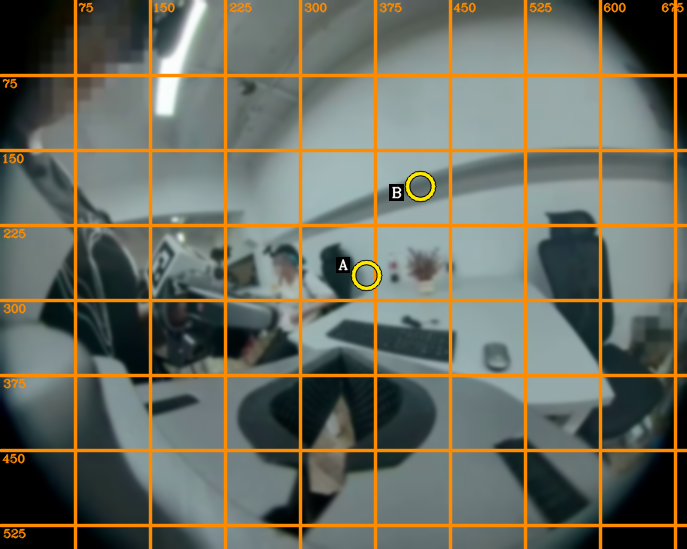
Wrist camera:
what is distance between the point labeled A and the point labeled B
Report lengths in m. 0.88 m.
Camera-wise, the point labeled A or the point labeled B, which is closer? The point labeled B.
